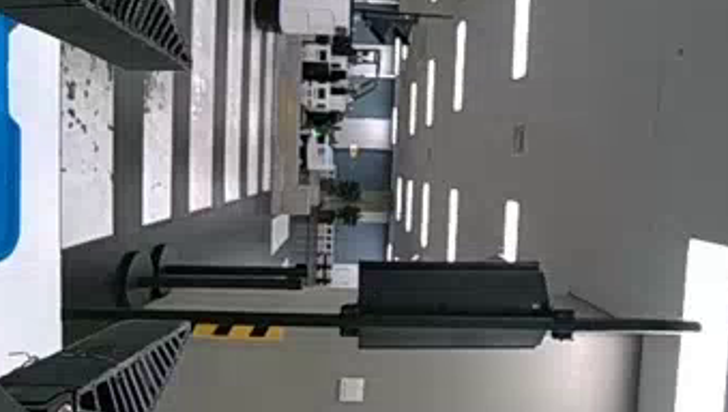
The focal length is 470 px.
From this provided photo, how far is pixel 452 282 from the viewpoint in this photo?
1.769 metres

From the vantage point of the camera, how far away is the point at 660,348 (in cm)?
234.5

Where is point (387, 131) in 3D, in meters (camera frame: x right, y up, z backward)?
(0.646, 2.063, -12.879)

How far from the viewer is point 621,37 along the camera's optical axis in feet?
9.142

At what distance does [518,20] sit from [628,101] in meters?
2.145

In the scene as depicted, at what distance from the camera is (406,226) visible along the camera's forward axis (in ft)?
34.624

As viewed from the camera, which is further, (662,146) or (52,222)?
(662,146)

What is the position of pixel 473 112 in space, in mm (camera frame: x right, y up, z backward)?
(1435, 1233, -6104)

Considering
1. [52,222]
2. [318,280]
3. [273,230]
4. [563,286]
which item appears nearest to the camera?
[52,222]

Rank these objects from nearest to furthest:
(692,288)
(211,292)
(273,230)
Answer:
(692,288) < (211,292) < (273,230)

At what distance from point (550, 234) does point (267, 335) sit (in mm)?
2387

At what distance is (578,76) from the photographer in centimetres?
330.5

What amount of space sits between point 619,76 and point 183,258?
3.047 metres

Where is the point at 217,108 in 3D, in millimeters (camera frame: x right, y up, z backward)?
(-1222, 819, -3844)

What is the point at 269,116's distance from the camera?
6.348m

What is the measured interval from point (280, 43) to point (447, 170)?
127.65 inches

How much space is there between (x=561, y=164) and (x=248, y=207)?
10.766 ft

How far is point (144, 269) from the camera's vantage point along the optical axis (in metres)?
2.499

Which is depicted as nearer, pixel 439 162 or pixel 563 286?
pixel 563 286

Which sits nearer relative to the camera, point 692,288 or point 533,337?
point 533,337

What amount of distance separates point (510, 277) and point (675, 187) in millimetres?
1133

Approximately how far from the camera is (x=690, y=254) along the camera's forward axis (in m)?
2.153

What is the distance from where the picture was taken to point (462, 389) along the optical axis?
2.481 meters
